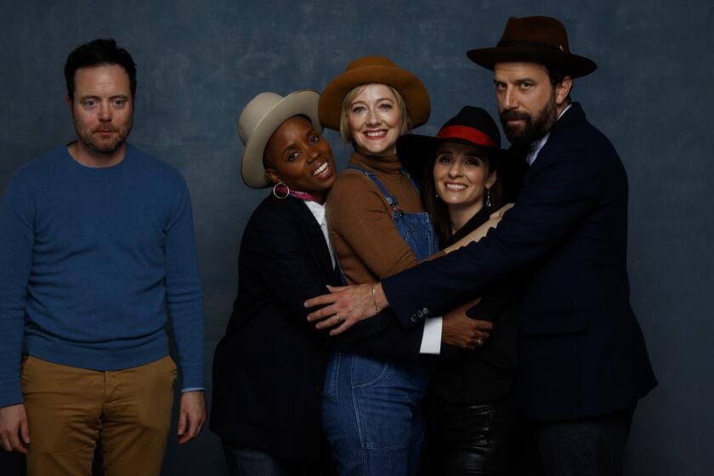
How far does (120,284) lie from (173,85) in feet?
5.56

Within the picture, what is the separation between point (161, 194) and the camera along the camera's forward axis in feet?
9.80

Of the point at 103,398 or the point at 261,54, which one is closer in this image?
the point at 103,398

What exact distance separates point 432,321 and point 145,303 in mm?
1001

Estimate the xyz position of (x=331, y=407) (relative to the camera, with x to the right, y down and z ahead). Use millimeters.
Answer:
(-82, 537, 2676)

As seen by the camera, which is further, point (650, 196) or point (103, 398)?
point (650, 196)

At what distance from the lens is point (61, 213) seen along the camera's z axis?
9.18 feet

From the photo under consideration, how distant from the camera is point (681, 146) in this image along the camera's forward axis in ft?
14.5

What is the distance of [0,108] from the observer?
4.16 metres

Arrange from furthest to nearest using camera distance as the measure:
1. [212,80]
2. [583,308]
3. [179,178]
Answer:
[212,80] → [179,178] → [583,308]

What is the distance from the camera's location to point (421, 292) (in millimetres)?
2570

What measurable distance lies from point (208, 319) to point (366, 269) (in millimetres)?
1927

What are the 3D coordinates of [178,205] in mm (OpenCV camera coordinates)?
(-643, -118, 3035)

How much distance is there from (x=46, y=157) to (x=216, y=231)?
156 centimetres

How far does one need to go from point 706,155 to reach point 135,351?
3121 mm

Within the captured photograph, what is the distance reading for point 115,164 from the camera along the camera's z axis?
9.68 ft

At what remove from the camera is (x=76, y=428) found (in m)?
2.83

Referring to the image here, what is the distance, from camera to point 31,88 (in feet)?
13.7

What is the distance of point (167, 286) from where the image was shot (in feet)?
10.1

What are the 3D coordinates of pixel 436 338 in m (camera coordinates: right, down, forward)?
(0.25, 0.31, 2.61)

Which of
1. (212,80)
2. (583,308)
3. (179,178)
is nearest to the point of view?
(583,308)

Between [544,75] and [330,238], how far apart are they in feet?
2.95

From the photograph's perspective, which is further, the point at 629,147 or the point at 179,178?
the point at 629,147
